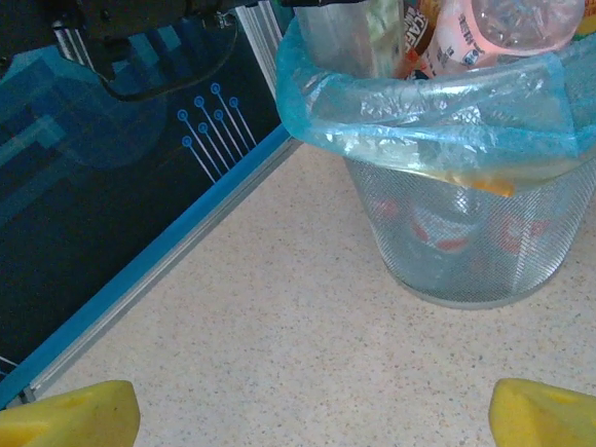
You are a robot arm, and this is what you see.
**Question:** How much reach is still needed along the approach axis to get level with the bin @ column 463, row 247?
**Answer:** 24.2 cm

**Question:** My fingers vs the bin @ column 463, row 247: how far apart, left to right?
**Answer:** 13.2 cm right

